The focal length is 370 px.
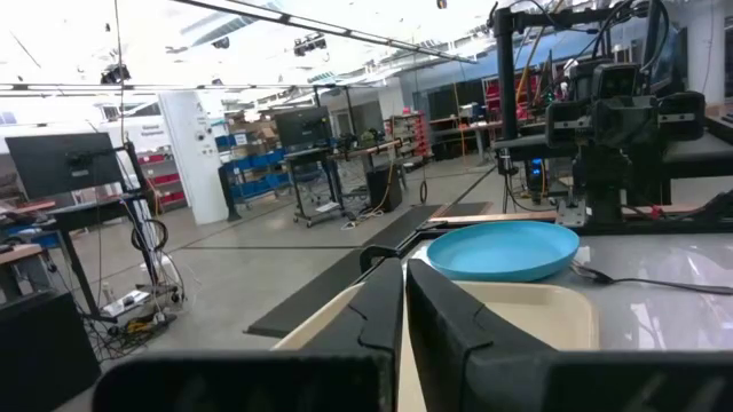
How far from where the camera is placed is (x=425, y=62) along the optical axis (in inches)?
215.37

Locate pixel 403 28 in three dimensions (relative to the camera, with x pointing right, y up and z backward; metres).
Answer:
(0.491, 2.652, -5.378)

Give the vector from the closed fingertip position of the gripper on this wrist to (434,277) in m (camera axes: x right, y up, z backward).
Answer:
(0.006, 0.002, 0.019)

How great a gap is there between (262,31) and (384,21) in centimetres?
177.9

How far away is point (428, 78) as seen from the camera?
5504 mm

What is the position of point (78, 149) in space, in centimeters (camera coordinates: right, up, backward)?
(-216.1, 44.9, -271.6)

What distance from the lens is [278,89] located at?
565.5 cm

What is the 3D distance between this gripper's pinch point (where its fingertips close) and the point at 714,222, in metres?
0.69

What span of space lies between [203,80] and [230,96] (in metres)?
0.42

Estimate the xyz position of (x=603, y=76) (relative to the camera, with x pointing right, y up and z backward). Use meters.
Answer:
(0.324, 0.186, -0.511)

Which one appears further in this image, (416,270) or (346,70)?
(346,70)

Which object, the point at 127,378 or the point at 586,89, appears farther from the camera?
the point at 586,89

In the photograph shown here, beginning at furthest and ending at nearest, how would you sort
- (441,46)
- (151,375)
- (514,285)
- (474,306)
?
(441,46), (514,285), (474,306), (151,375)

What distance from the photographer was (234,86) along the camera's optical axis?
537.9cm

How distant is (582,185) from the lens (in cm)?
66.3

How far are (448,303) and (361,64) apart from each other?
19.466 ft

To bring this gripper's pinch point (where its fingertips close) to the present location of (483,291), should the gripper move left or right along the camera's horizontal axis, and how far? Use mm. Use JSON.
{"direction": "right", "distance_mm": 143}

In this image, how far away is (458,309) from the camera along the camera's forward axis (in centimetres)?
7.2

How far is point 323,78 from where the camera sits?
5.66 metres

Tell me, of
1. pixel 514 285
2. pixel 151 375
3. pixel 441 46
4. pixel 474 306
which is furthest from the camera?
pixel 441 46

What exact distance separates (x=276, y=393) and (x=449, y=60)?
5906mm

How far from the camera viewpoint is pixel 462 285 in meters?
0.52

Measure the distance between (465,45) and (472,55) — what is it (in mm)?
177

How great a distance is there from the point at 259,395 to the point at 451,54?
5.93 m

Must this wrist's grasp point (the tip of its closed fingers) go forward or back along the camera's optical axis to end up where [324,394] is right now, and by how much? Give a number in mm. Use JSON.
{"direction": "back", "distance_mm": 74}

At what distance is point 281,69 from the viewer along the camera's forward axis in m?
5.55
